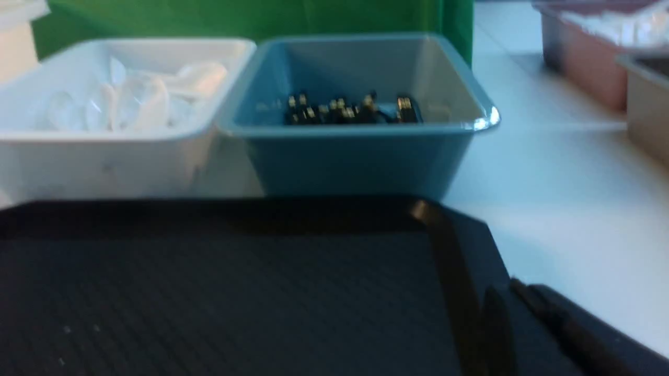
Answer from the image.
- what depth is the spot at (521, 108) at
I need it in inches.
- About 23.9 inches.
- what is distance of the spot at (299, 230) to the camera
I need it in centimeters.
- About 39.2 centimeters.
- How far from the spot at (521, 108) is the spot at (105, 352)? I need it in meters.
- About 0.529 meters.
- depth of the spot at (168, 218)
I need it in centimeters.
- About 41.1 centimeters.
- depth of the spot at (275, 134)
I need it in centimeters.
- About 35.8 centimeters.
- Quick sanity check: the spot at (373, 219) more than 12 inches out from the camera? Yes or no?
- Yes.
